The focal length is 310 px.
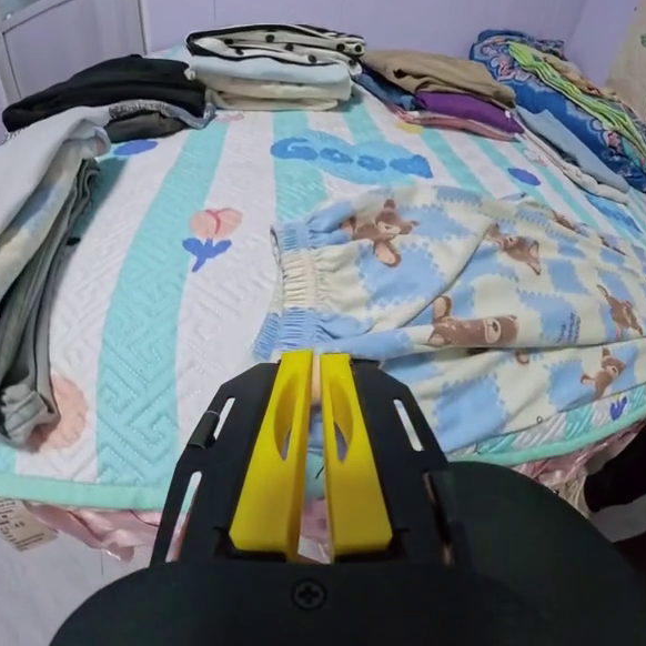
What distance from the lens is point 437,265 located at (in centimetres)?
42.1

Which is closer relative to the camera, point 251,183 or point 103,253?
point 103,253

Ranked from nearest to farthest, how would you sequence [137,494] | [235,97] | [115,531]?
1. [137,494]
2. [115,531]
3. [235,97]

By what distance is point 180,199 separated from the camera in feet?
1.66

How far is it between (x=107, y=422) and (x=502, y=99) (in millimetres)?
1526

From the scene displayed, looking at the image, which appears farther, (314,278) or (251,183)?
(251,183)

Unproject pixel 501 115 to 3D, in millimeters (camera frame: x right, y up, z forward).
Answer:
(681, 813, 952)

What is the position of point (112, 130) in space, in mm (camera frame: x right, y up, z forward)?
(-543, 522, 626)

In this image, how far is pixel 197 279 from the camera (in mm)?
399

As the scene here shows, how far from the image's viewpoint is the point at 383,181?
628 millimetres

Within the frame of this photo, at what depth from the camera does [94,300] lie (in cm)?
35.7

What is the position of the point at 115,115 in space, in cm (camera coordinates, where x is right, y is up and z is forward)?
(-52.5, 55.1, 60.4)

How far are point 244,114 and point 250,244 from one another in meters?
0.65

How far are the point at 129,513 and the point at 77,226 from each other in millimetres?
485

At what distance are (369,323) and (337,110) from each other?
2.895 feet

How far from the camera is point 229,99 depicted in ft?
2.68

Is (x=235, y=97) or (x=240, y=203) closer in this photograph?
(x=240, y=203)

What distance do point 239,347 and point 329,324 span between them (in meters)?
0.11

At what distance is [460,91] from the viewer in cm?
89.7

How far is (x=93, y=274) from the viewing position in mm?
382

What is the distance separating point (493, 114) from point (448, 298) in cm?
103.9

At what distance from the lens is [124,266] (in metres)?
0.40

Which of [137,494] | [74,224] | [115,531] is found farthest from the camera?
[74,224]
